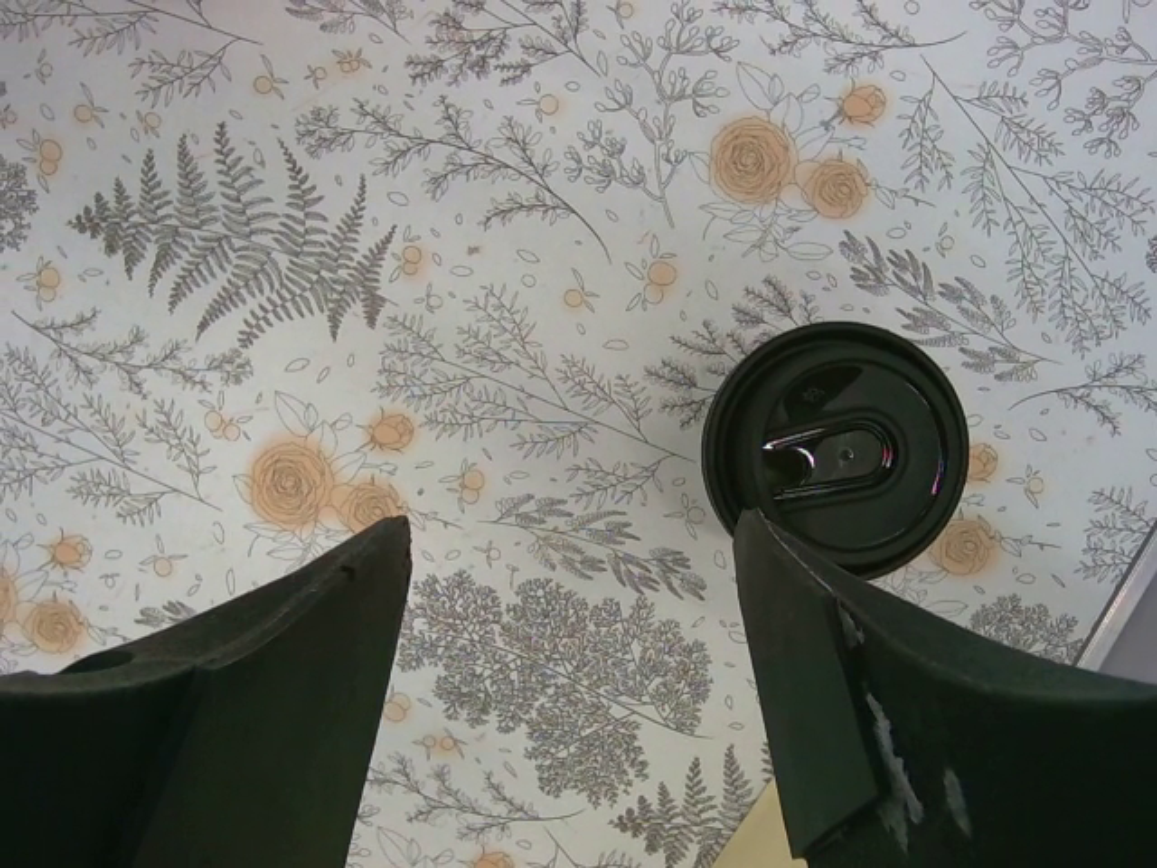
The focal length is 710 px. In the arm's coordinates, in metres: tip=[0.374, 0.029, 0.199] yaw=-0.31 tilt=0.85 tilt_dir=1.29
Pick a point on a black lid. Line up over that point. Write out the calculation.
Black lid: at (832, 449)
Where the gripper would land: (590, 472)
Gap right in the image ≈ 0.080 m
Gap up in the image ≈ 0.014 m
Image right, in the arm's axes = (cos(yaw), sin(yaw)) = (cos(-0.31), sin(-0.31)) = (0.952, -0.305)
Image up, in the arm's axes = (-sin(yaw), cos(yaw)) = (0.305, 0.952)
Move = gap right × image right + gap up × image up = 0.080 × (0.952, -0.305) + 0.014 × (0.305, 0.952) = (0.080, -0.011) m
Goal = tip + move = (0.374, 0.029) + (0.080, -0.011) = (0.454, 0.018) m
Distance to move = √(0.080² + (-0.011)²) = 0.081 m
Already lined up (within 0.02 m)? 0.081 ≥ 0.02, so no
